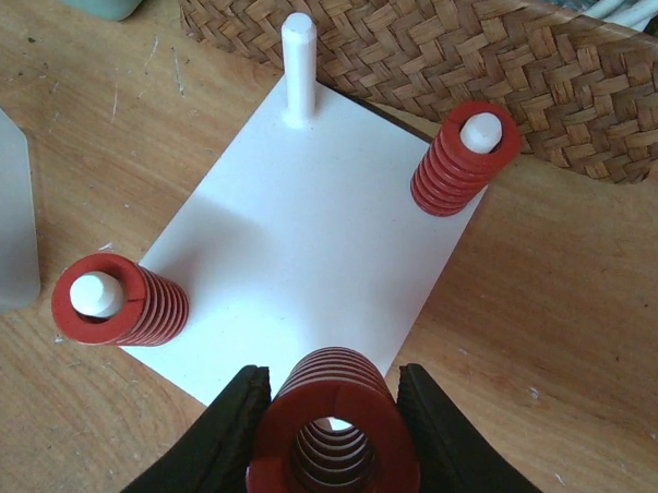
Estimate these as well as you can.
### The surface at x=557, y=386 is how far from the camera?
20.1 cm

### How much distance separates the camera from the surface at x=363, y=177?
20.9 cm

### If you measured straight from the surface at x=613, y=326 to the surface at x=176, y=268 with a ruler, what would you get?
21.4 cm

### The surface at x=58, y=143 and the surface at x=363, y=177: distance?
16.2 cm

### How far into the scene is the surface at x=58, y=143, counting from the camera?
22.2 cm

### How far from the camera would you say the surface at x=249, y=47 is?
22.0 cm

### Let me check the distance from the surface at x=557, y=386 to the surface at x=249, y=47.
22.9 cm

